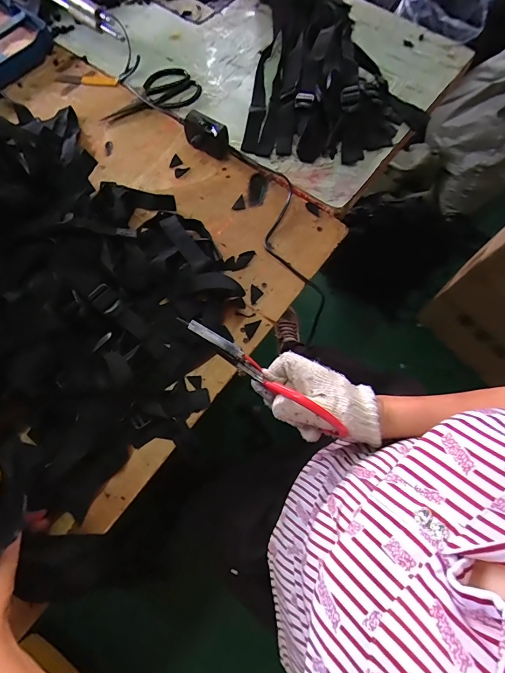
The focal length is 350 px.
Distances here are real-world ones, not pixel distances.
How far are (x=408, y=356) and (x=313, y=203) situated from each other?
31.78 inches

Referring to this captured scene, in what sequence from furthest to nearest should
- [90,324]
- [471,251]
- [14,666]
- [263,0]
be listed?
[471,251] → [263,0] → [90,324] → [14,666]

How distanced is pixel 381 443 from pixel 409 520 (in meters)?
0.13

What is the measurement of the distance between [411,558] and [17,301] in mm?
433

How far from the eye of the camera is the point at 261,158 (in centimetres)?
56.2

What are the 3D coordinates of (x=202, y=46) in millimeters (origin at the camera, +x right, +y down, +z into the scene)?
(-92, -532, 650)

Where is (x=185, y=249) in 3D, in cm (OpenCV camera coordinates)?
(-9.3, -11.9, 48.7)

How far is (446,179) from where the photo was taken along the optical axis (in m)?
1.18

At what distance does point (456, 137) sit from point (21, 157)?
46.39 inches

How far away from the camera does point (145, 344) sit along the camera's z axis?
44.9 cm

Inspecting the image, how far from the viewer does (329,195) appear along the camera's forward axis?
540 mm

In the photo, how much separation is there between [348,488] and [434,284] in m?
1.20

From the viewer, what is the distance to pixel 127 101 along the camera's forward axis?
59.3cm

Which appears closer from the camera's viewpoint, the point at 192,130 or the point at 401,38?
the point at 192,130

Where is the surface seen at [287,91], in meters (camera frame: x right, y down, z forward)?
(0.055, -0.388, 0.559)

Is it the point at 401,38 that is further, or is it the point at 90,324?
the point at 401,38

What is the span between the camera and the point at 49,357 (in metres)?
0.40

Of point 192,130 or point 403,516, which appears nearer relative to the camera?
point 403,516

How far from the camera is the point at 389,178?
1.23 meters

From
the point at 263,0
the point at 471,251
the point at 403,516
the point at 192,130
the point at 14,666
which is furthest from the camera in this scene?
the point at 471,251

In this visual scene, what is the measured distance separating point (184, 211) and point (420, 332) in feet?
3.00

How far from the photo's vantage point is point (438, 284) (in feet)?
4.32

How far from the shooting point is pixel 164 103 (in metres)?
0.60
